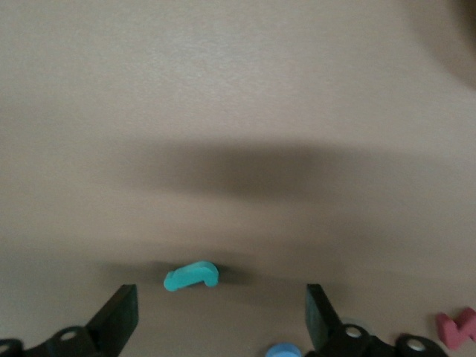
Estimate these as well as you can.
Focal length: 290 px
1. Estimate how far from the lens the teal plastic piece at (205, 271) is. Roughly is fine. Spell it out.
eighteen centimetres
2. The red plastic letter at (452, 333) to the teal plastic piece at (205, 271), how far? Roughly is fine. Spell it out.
sixteen centimetres
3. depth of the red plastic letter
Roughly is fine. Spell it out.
eighteen centimetres
